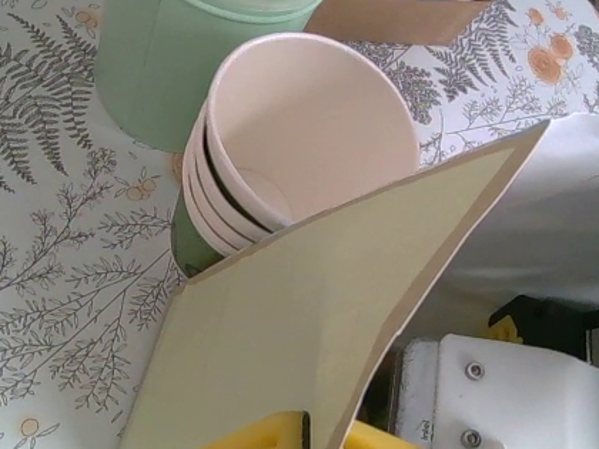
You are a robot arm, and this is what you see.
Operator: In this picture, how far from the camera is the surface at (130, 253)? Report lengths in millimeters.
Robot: 328 millimetres
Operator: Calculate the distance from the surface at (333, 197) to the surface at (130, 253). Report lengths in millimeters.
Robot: 129 millimetres
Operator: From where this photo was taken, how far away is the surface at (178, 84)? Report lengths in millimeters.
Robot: 291 millimetres
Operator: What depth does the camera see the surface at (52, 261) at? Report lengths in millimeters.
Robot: 310 millimetres
